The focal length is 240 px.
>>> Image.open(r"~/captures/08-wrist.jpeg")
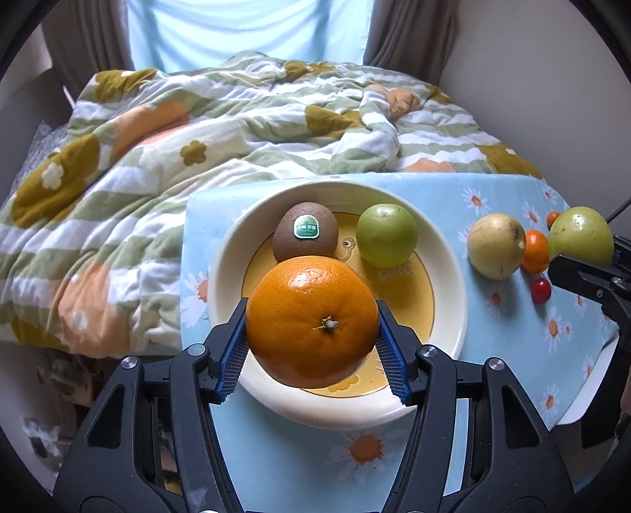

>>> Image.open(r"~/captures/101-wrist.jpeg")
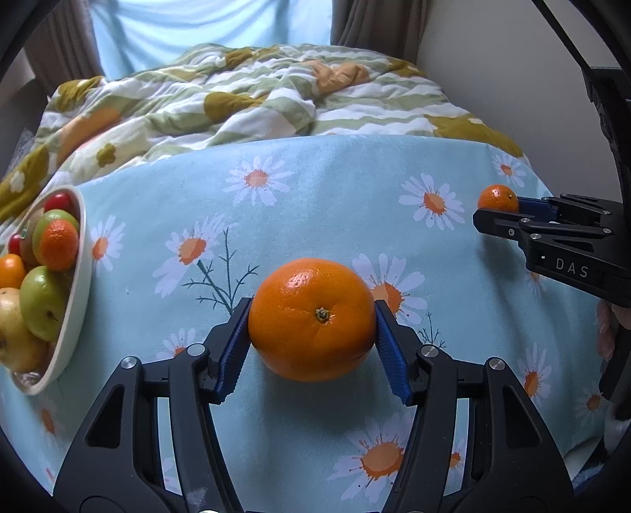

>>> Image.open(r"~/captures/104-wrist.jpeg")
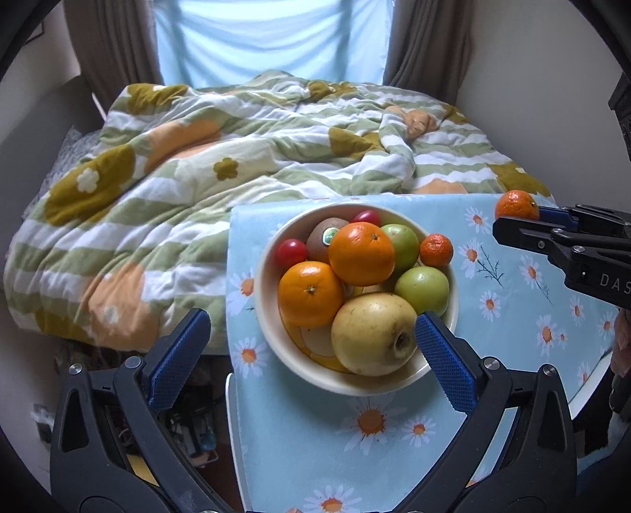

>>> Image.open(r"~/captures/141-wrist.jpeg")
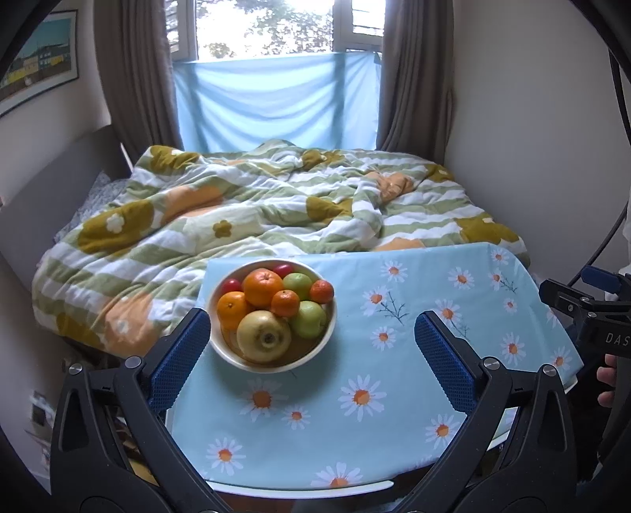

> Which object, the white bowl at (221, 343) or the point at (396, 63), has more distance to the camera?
The point at (396, 63)
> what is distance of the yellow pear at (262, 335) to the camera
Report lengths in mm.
274 millimetres
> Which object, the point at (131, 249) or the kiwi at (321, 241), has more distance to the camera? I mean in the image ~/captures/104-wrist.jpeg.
The point at (131, 249)
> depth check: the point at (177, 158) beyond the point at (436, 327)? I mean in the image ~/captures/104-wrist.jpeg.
Yes
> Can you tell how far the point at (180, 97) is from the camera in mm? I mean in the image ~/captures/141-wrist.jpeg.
1188 millimetres
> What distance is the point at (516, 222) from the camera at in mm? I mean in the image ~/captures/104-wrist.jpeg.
110 millimetres
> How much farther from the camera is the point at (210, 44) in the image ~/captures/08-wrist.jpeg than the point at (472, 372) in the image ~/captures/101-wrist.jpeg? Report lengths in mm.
816 millimetres
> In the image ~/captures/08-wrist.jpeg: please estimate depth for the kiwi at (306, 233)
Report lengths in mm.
174 millimetres
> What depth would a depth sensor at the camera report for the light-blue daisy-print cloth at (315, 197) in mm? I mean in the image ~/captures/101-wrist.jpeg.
179 millimetres
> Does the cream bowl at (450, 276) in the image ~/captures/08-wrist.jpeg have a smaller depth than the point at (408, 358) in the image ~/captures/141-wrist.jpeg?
Yes
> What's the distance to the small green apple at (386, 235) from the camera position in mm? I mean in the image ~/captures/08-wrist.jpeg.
174 millimetres
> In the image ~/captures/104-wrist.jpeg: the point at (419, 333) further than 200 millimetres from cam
No
